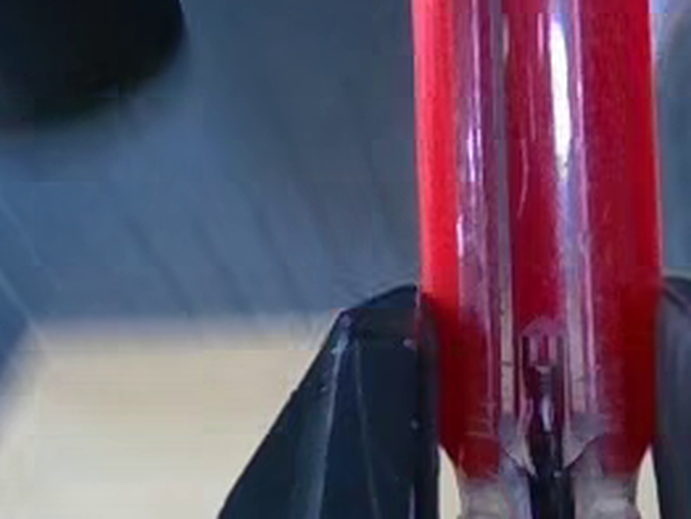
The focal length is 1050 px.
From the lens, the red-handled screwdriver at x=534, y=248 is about 9.8 centimetres away.
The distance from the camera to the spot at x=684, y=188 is 30.9 centimetres.
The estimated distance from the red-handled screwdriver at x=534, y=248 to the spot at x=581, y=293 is 0.6 centimetres.
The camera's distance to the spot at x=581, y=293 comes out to 9.7 centimetres.
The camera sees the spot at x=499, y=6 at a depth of 9.9 centimetres.
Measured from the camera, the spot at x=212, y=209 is 38.6 centimetres away.
